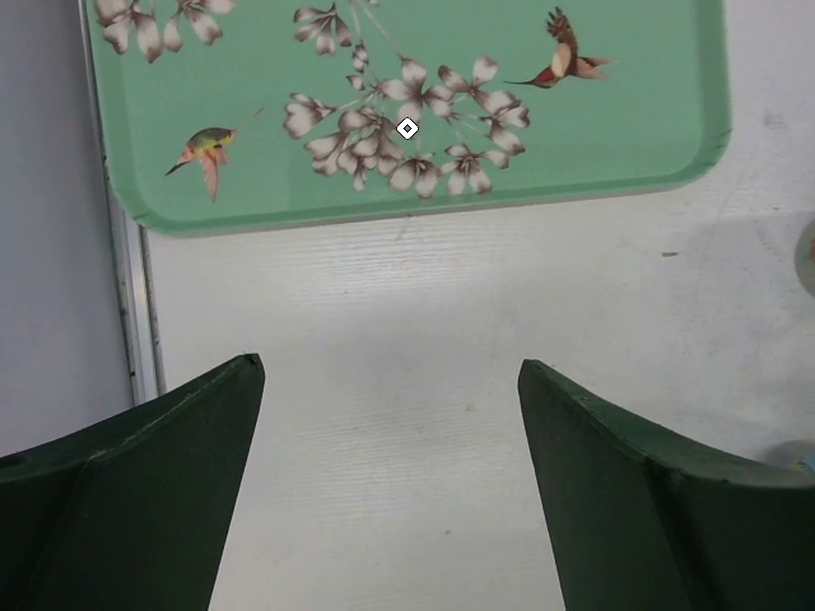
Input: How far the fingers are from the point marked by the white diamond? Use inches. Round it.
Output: Something like 10 in.
